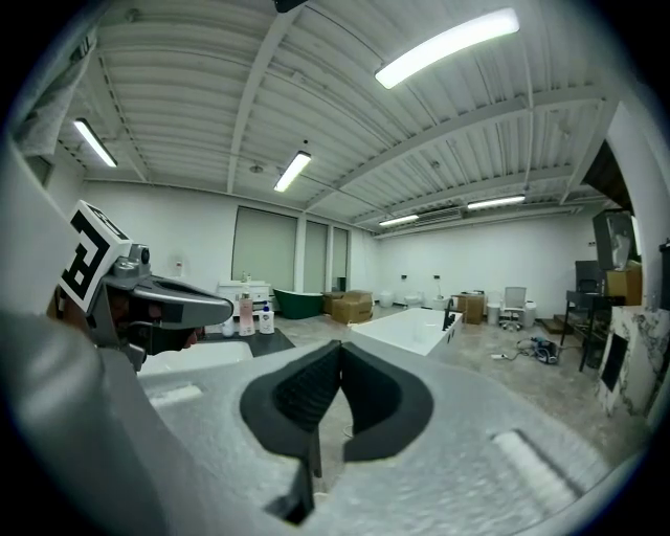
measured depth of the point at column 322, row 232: 15.9 feet.
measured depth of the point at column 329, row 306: 12.8 feet.
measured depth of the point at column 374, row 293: 19.4 feet.
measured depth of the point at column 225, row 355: 1.8 feet.
